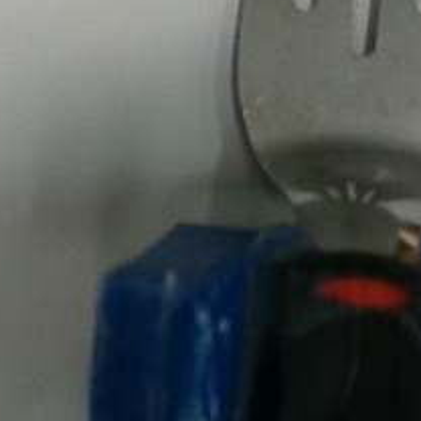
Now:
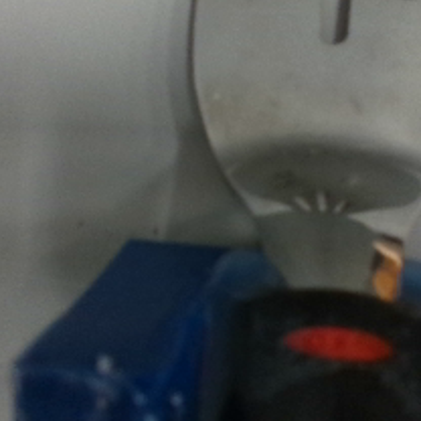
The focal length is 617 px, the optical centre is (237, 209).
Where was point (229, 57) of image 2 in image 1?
[270, 72]
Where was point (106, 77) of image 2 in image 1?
[162, 91]
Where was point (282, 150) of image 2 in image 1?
[314, 151]
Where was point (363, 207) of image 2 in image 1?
[389, 197]
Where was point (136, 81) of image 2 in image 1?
[188, 95]
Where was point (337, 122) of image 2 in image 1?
[362, 127]
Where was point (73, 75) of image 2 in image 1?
[135, 89]
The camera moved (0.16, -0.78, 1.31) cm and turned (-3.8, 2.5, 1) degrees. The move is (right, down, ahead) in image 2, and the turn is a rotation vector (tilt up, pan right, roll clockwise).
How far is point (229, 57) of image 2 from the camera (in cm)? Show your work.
In image 1: (270, 72)
Lens distortion: small
Without the rotation = (270, 72) rotated by (3.8, -2.5, -1) degrees = (241, 28)
Parallax in y = 28 - 57 = -29 px
Pixels from centre = 28 - 209 = -181 px
Depth = (focal length × move down - pixels from centre × move ahead) / parallax = (617 × (-0.78) - (-181) × 1.31) / (-29) = (-481.26 - (-237.11)) / (-29) = -244.15 / (-29) = 8.4 cm
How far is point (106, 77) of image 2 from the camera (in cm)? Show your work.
In image 1: (162, 91)
Lens distortion: small
Without the rotation = (162, 91) rotated by (3.8, -2.5, -1) degrees = (131, 49)
Parallax in y = 49 - 77 = -28 px
Pixels from centre = 49 - 209 = -160 px
Depth = (focal length × move down - pixels from centre × move ahead) / parallax = (617 × (-0.78) - (-160) × 1.31) / (-28) = (-481.26 - (-209.6)) / (-28) = -271.66 / (-28) = 9.7 cm
